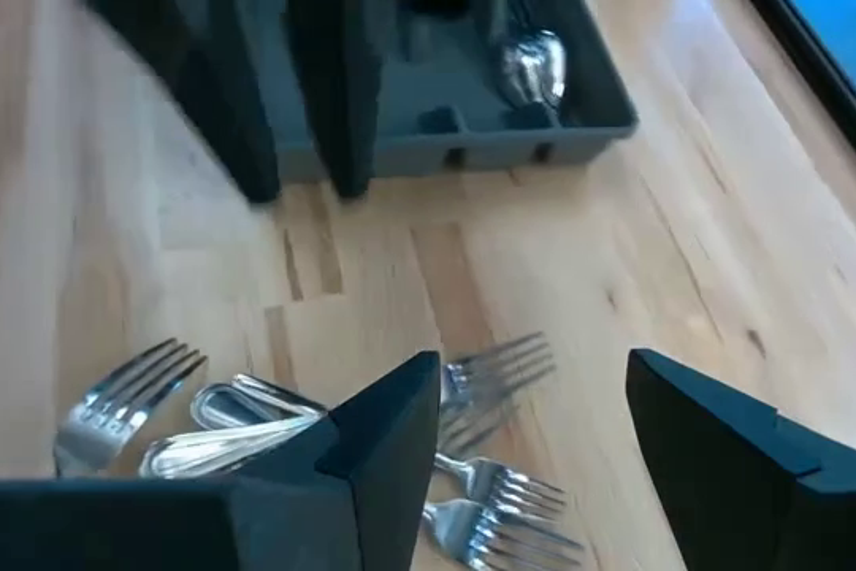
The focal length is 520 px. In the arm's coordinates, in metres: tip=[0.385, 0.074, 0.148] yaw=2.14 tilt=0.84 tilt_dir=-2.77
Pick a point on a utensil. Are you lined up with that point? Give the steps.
Utensil: at (496, 486)
Spot straight below the gripper: (443, 468)
Error right in the image ~ 0.027 m
Error up in the image ~ -0.008 m
Image right, in the arm's axes = (cos(yaw), sin(yaw)) = (cos(2.14), sin(2.14)) = (-0.539, 0.842)
Image up, in the arm's axes = (-sin(yaw), cos(yaw)) = (-0.842, -0.539)
Move = error right * image right + error up * image up = 0.027 * (-0.539, 0.842) + (-0.008) * (-0.842, -0.539) = (-0.008, 0.027) m
New position = tip + move = (0.385, 0.074) + (-0.008, 0.027) = (0.377, 0.101) m
Distance to move = sqrt((-0.008)**2 + 0.027**2) = 0.028 m
Lined up (within 0.02 m)? 0.028 >= 0.02, so no
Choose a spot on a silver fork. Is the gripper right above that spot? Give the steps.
Silver fork: at (105, 419)
Spot straight below the gripper: (443, 468)
Error right in the image ~ -0.153 m
Error up in the image ~ 0.015 m
Image right, in the arm's axes = (cos(yaw), sin(yaw)) = (cos(2.14), sin(2.14)) = (-0.539, 0.842)
Image up, in the arm's axes = (-sin(yaw), cos(yaw)) = (-0.842, -0.539)
Move = error right * image right + error up * image up = -0.153 * (-0.539, 0.842) + 0.015 * (-0.842, -0.539) = (0.070, -0.137) m
New position = tip + move = (0.385, 0.074) + (0.070, -0.137) = (0.455, -0.063) m
Distance to move = sqrt(0.070**2 + (-0.137)**2) = 0.154 m
Lined up (within 0.02 m)? 0.154 >= 0.02, so no
